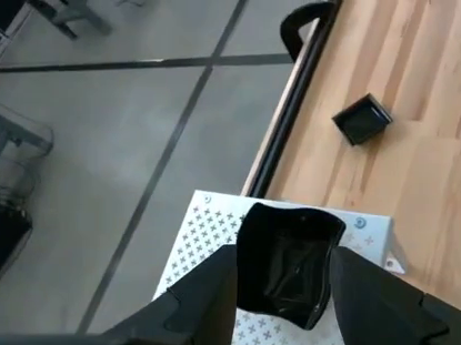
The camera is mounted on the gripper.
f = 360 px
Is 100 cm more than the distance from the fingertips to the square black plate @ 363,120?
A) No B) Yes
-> B) Yes
